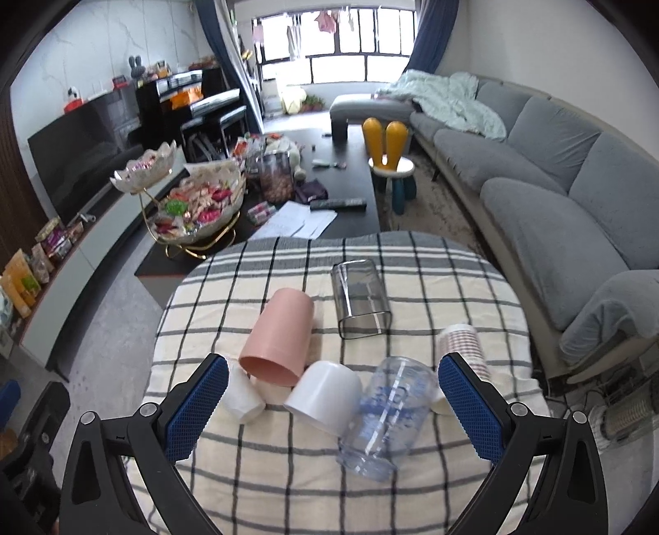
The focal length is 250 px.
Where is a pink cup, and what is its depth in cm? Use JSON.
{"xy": [273, 355], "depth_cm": 24.4}
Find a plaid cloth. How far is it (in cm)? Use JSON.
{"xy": [271, 474], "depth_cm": 21.5}
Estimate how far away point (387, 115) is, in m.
1.849
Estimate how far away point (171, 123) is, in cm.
152.9
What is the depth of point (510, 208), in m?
0.714
